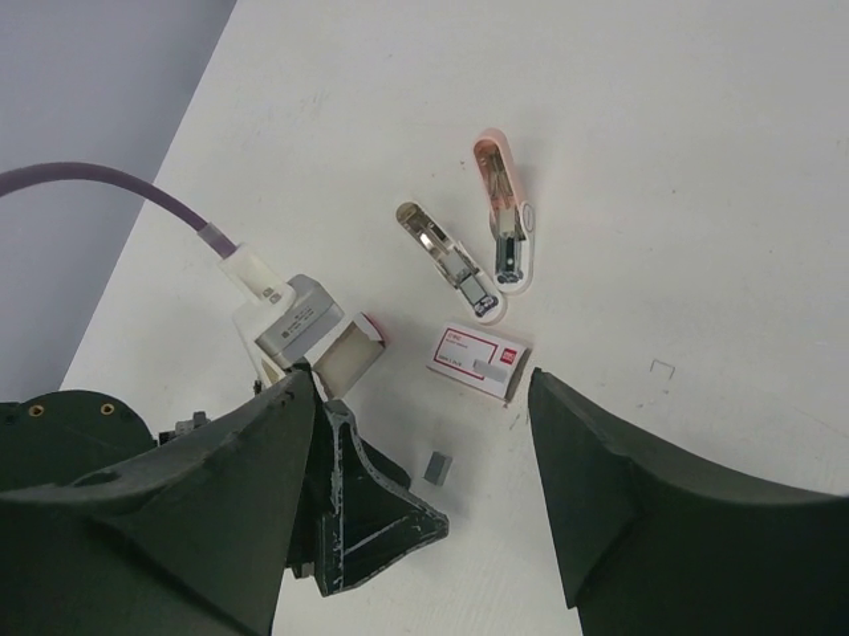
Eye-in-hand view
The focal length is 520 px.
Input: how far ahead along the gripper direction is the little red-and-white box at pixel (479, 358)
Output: The fingertips would draw level with the little red-and-white box at pixel (479, 358) after a forward move of 125mm.
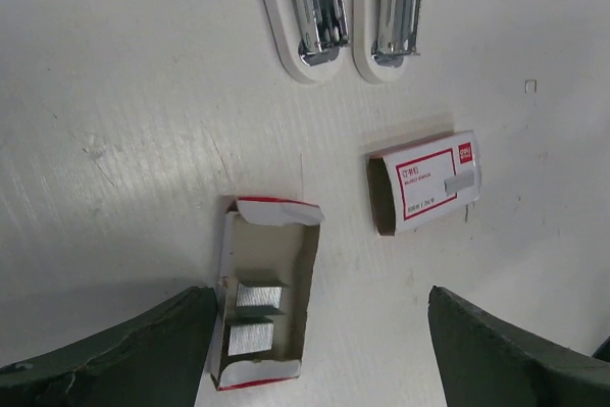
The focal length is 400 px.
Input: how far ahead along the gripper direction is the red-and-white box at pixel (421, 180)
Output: The fingertips would draw level with the red-and-white box at pixel (421, 180) after a forward move of 66mm.
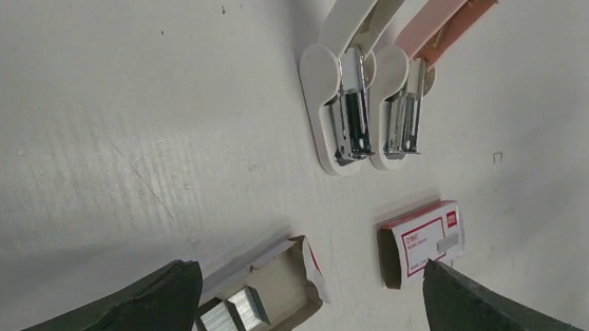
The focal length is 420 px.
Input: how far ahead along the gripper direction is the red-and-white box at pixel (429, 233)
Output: The fingertips would draw level with the red-and-white box at pixel (429, 233) after a forward move of 76mm.
